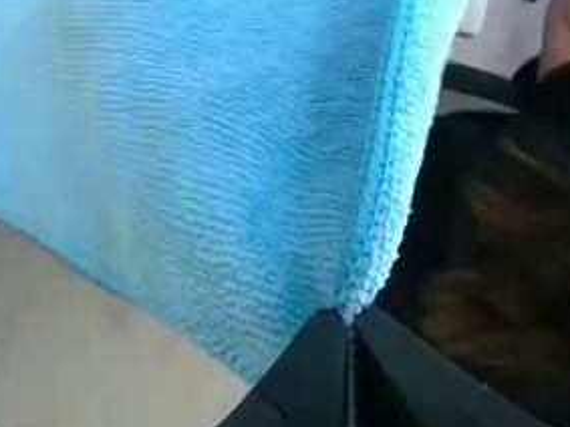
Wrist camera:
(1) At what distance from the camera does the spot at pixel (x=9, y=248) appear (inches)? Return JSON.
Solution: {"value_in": 18.5}
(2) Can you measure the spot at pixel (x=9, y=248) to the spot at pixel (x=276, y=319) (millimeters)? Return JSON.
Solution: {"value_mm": 400}
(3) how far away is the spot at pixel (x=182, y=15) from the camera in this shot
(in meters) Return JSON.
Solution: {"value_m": 0.154}
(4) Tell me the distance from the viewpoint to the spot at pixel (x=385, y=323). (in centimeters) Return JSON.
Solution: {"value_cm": 9.7}
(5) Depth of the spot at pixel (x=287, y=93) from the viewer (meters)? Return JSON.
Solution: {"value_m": 0.137}
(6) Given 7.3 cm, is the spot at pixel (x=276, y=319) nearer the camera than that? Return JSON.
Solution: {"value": false}
